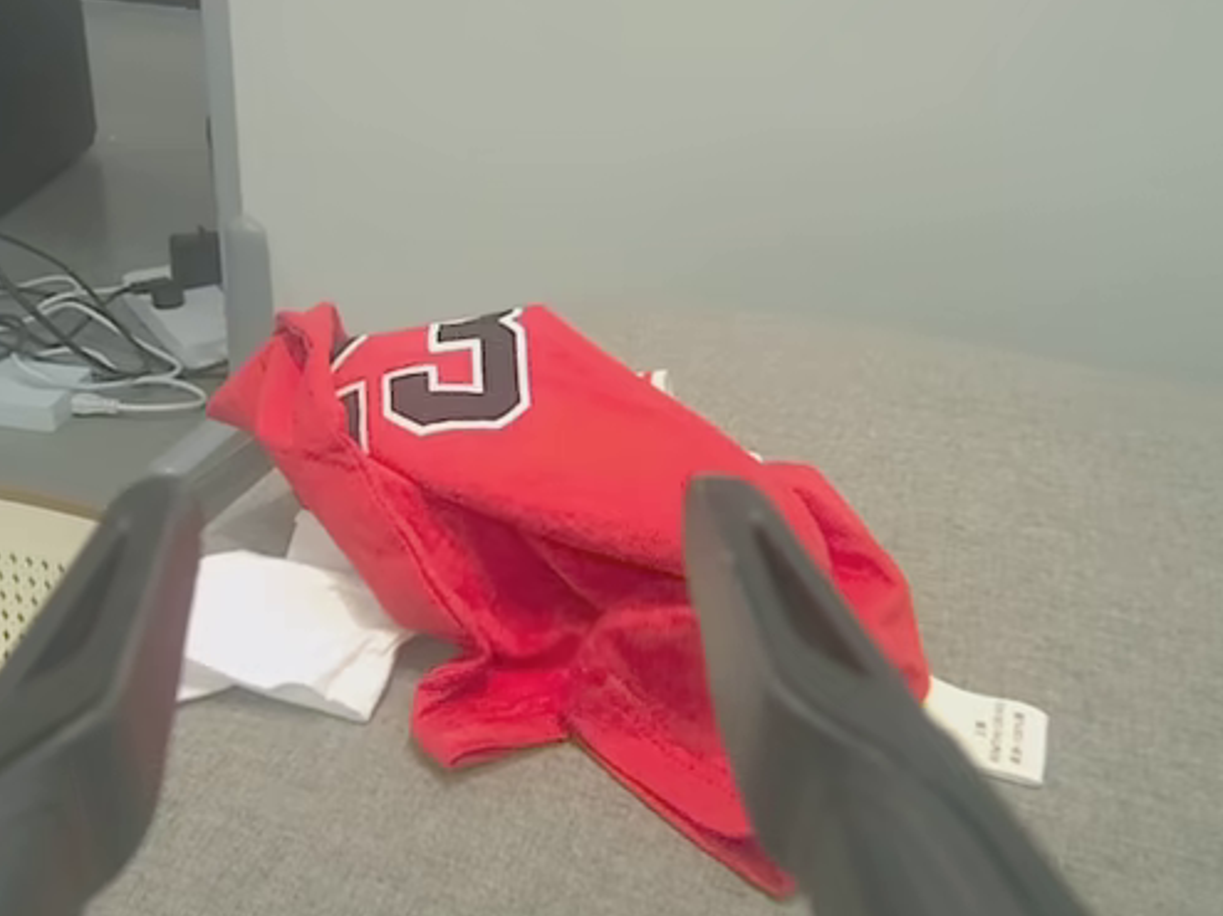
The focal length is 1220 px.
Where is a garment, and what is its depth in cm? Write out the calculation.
Pixel: (491, 461)
Endpoints: (439, 761), (661, 392)
Span in the image = √((661 − 439)² + (761 − 392)²) = 431 px
Real span ≈ 11.8 cm
Distance from the camera = focal length × real span / span in the image = 1220 × 11.8 / 431 = 33.4 cm
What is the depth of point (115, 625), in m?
0.085
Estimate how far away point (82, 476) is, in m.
1.093
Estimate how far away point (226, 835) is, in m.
0.286
